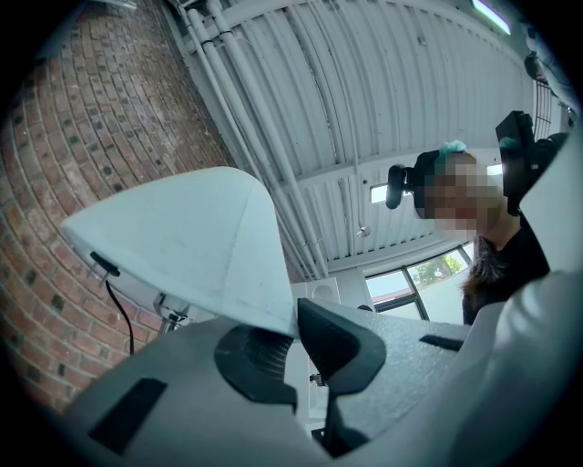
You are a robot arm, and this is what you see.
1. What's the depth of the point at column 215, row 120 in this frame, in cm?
91.4 cm
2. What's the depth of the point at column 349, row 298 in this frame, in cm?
216.0 cm
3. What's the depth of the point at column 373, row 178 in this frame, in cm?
158.2 cm
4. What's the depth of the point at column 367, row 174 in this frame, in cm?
155.8 cm
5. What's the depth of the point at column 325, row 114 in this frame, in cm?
115.9 cm
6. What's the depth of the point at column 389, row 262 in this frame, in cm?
238.2 cm
